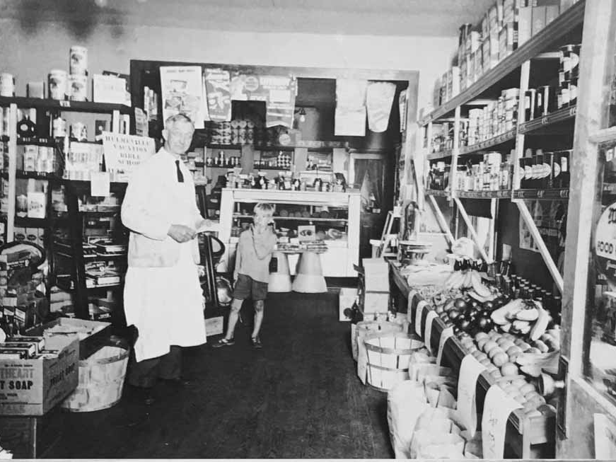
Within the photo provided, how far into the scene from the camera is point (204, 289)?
5441mm

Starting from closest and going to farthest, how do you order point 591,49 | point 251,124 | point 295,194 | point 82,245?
point 591,49 < point 82,245 < point 295,194 < point 251,124

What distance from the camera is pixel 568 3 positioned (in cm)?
256

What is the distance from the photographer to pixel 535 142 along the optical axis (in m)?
3.60

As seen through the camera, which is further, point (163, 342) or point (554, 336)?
point (163, 342)

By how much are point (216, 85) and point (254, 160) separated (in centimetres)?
457

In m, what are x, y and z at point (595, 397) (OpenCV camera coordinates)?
(0.82, 0.47, 1.47)

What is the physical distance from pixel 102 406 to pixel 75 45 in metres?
4.41

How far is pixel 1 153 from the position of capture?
5385 mm

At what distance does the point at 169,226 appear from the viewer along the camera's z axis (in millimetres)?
3591

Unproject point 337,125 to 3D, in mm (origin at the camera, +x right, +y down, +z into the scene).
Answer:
(368, -1316, 6310)

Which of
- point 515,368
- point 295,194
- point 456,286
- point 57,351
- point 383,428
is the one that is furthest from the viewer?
point 295,194

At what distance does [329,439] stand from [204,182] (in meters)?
3.59

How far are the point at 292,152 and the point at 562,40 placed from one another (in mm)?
8220

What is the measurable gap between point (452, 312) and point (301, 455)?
1.21 m

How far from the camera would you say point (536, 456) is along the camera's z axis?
178 cm

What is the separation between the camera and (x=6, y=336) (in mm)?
2755

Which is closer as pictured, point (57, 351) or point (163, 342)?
point (57, 351)

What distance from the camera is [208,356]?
4630mm

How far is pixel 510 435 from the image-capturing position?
5.96ft

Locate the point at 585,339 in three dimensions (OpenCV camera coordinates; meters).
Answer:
(0.85, 0.33, 1.58)

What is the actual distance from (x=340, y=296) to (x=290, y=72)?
2.80 meters

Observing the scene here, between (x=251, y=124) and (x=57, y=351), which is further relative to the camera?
(x=251, y=124)
